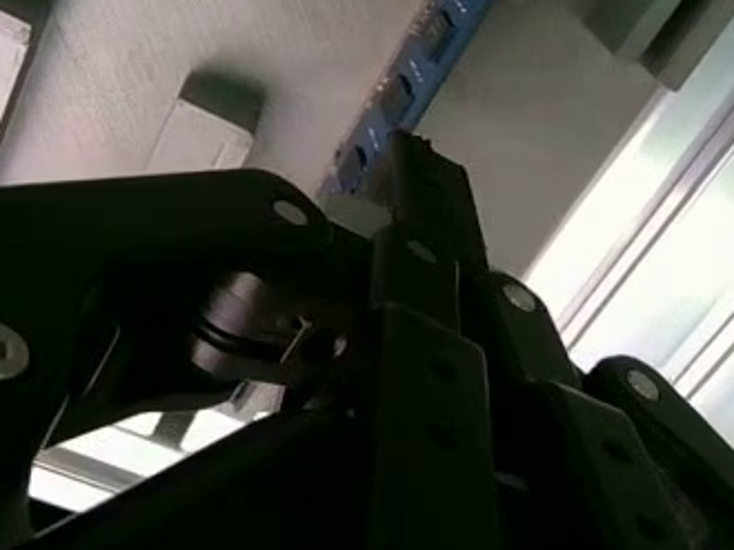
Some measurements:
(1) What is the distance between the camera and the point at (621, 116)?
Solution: Approx. 19.4 centimeters
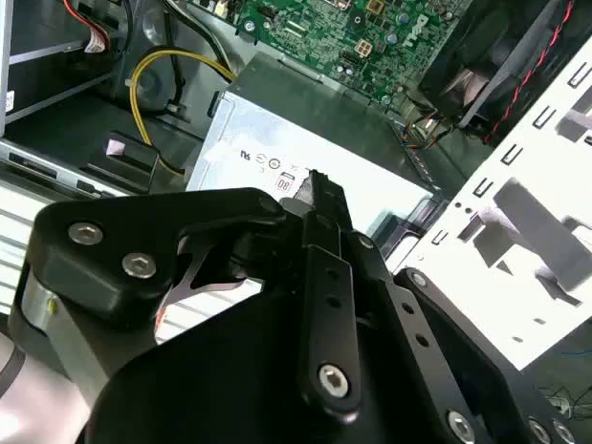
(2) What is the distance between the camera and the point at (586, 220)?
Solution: Approx. 40.2 centimeters
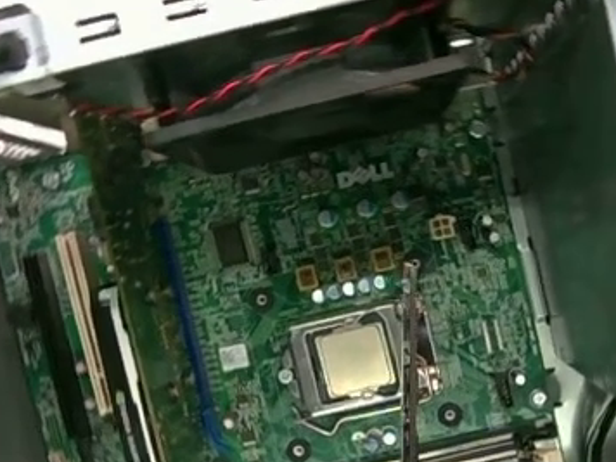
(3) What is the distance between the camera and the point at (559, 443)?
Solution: Approx. 31.6 centimeters
